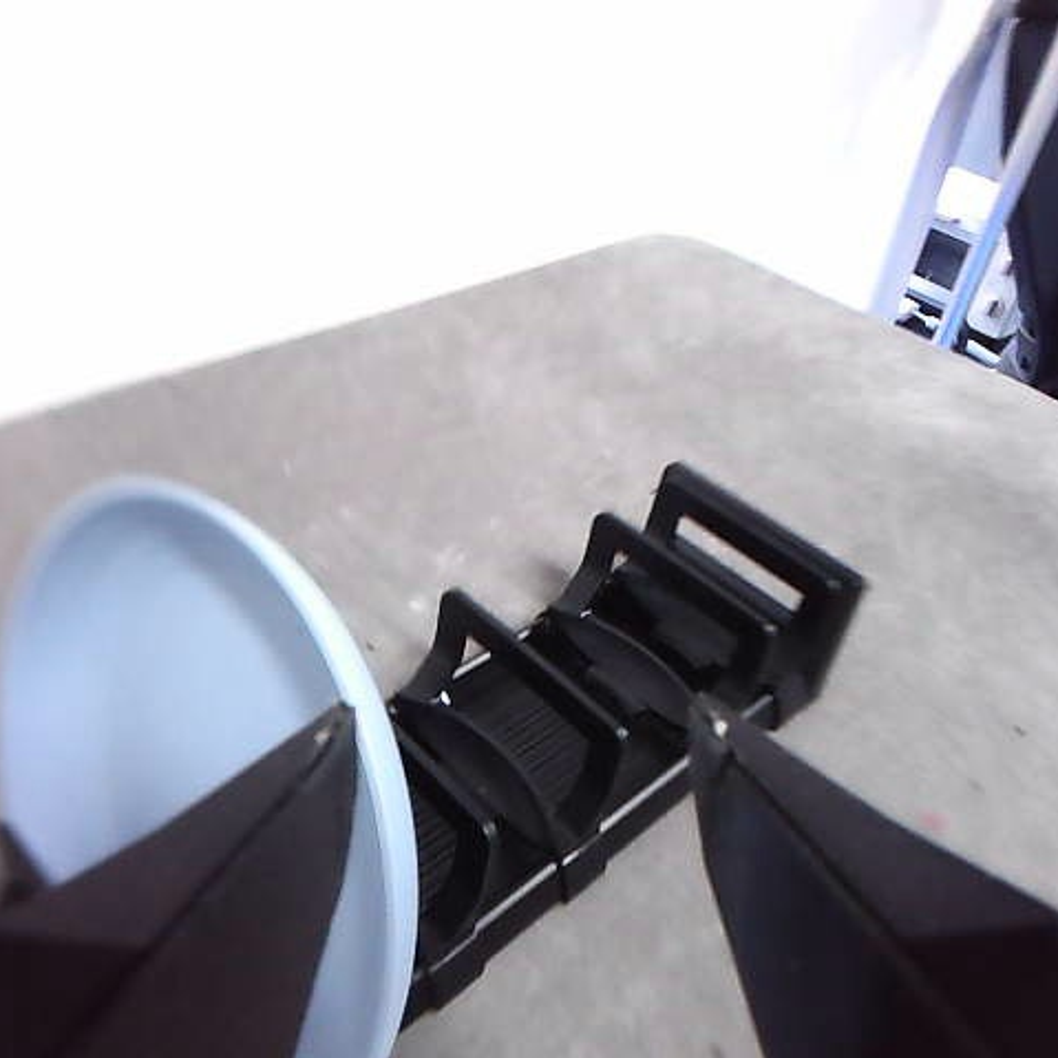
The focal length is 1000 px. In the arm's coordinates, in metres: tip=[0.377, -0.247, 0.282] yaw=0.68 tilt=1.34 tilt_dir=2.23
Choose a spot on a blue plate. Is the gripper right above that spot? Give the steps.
Blue plate: pixel (155, 663)
Spot straight below the gripper: below the image
Gap right in the image ≈ -0.105 m
Gap up in the image ≈ 0.147 m
Image right, in the arm's axes = (cos(yaw), sin(yaw)) = (cos(0.68), sin(0.68)) = (0.778, 0.629)
Image up, in the arm's axes = (-sin(yaw), cos(yaw)) = (-0.629, 0.778)
Move = gap right × image right + gap up × image up = -0.105 × (0.778, 0.629) + 0.147 × (-0.629, 0.778) = (-0.174, 0.048) m
New position = tip + move = (0.377, -0.247) + (-0.174, 0.048) = (0.203, -0.199) m
Distance to move = √((-0.174)² + 0.048²) = 0.180 m
Lined up (within 0.02 m)? 0.180 ≥ 0.02, so no
